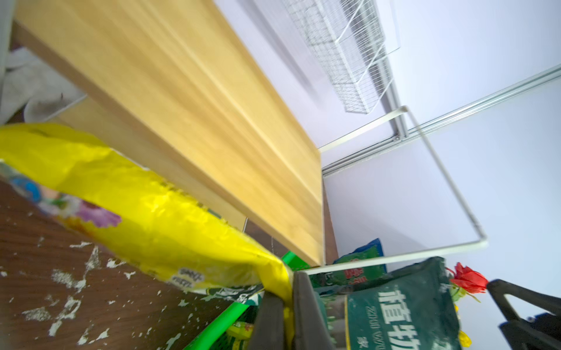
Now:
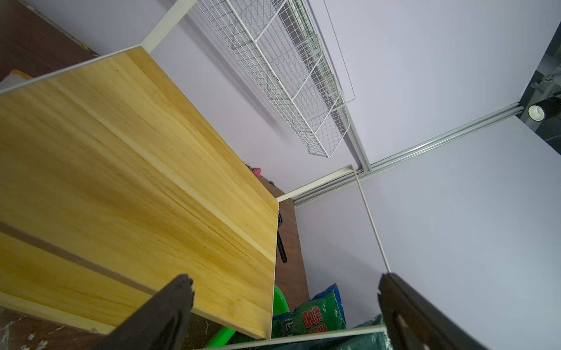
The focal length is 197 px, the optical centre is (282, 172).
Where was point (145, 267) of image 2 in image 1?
[221, 172]
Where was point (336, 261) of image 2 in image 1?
[367, 229]
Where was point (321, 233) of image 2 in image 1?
[351, 201]
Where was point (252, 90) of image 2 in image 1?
[286, 45]
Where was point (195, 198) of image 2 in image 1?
[253, 126]
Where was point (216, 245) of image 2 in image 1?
[274, 173]
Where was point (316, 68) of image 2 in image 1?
[359, 12]
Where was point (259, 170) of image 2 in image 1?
hidden
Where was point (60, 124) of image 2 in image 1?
[141, 25]
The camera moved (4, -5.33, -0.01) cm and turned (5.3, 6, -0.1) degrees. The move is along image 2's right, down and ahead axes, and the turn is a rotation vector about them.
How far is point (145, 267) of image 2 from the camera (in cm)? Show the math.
Match in image 1: (221, 172)
Lens distortion: small, but non-square pixels can throw off triangulation
Estimated depth ≈ 14.9 cm
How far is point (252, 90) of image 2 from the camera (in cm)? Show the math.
Match in image 1: (286, 45)
Lens distortion: small, but non-square pixels can throw off triangulation
Estimated depth ≈ 55.9 cm
